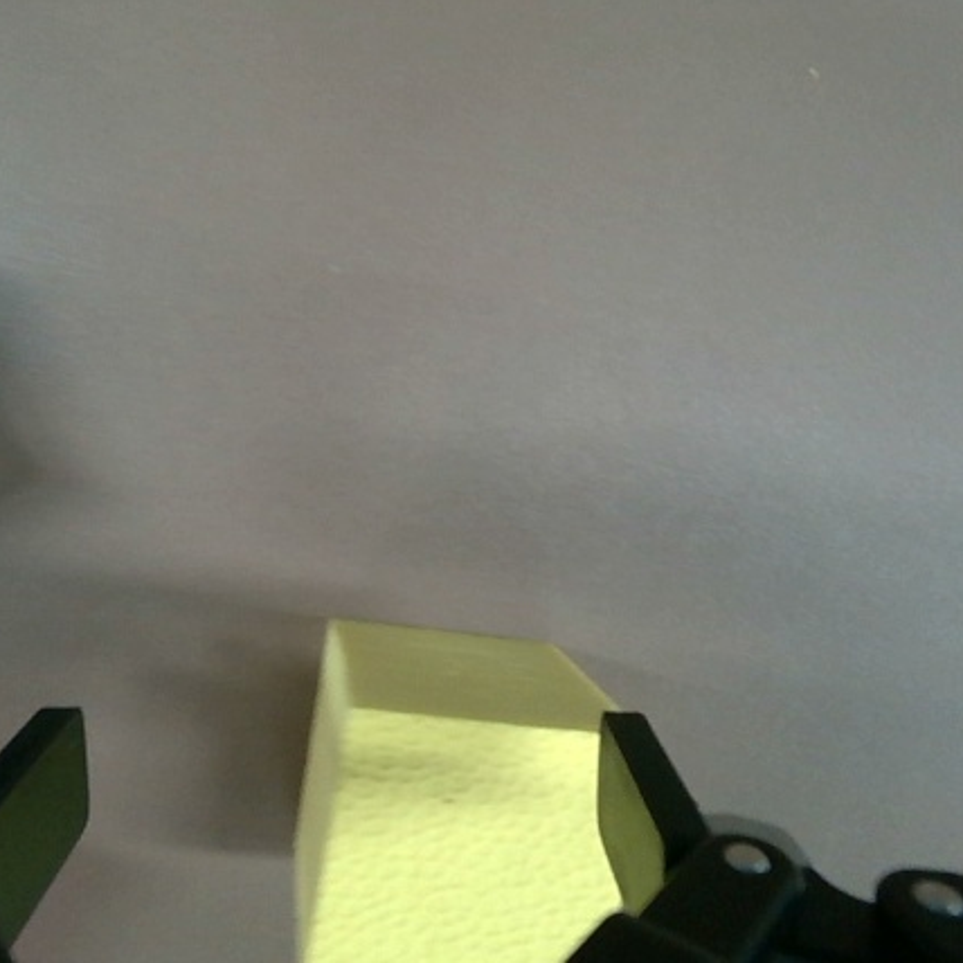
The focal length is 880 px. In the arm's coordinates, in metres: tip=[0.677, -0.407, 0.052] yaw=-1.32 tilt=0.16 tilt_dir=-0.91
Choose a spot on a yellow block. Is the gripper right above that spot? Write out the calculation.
Yellow block: at (446, 849)
Spot straight below the gripper: (341, 761)
Error right in the image: about 0.019 m
Error up in the image: about -0.015 m
Image right, in the arm's axes = (cos(yaw), sin(yaw)) = (cos(-1.32), sin(-1.32)) = (0.248, -0.969)
Image up, in the arm's axes = (-sin(yaw), cos(yaw)) = (0.969, 0.248)
Move = error right * image right + error up * image up = 0.019 * (0.248, -0.969) + (-0.015) * (0.969, 0.248) = (-0.010, -0.022) m
Target = tip + move = (0.677, -0.407) + (-0.010, -0.022) = (0.667, -0.429) m
Distance to move = sqrt((-0.010)^2 + (-0.022)^2) = 0.024 m
Lined up (within 0.02 m)? 0.024 >= 0.02, so no
